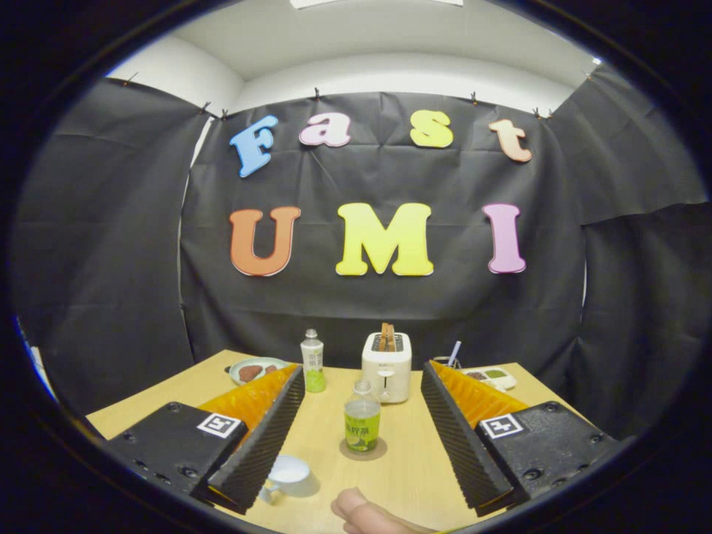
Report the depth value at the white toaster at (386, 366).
Approx. 53.2cm.

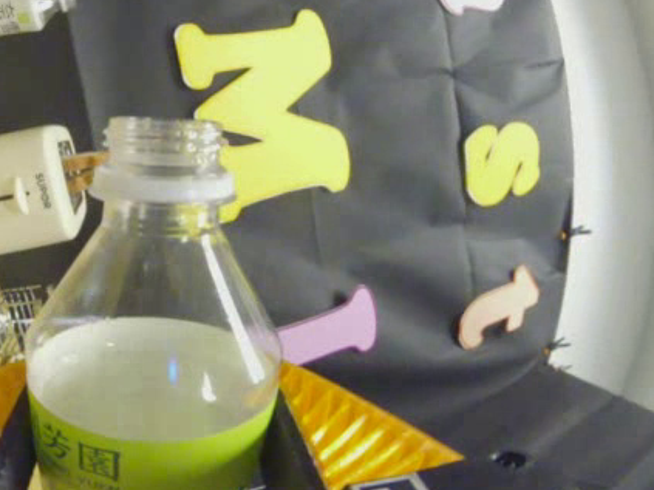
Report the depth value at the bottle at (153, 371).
Approx. 9.7cm.

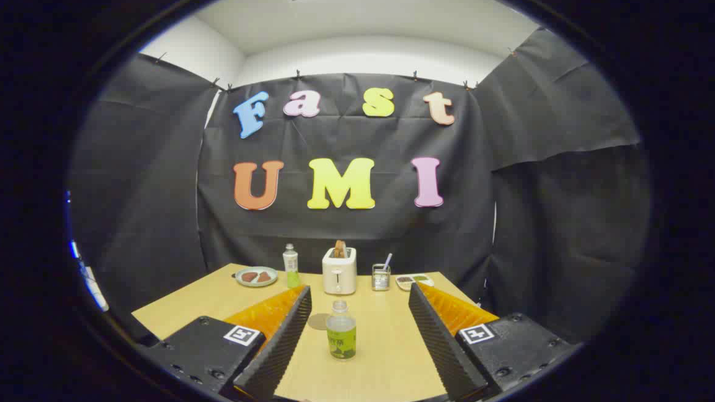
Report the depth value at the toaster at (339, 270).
Approx. 69.5cm.

